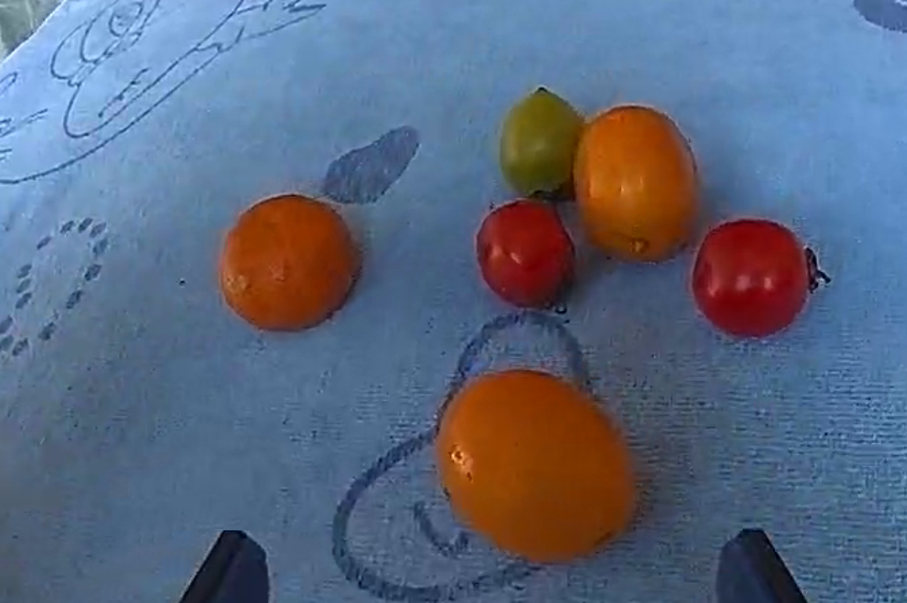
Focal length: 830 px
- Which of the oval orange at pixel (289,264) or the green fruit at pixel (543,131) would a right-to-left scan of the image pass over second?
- The oval orange.
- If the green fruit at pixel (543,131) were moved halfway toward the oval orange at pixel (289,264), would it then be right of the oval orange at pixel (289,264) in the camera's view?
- Yes.
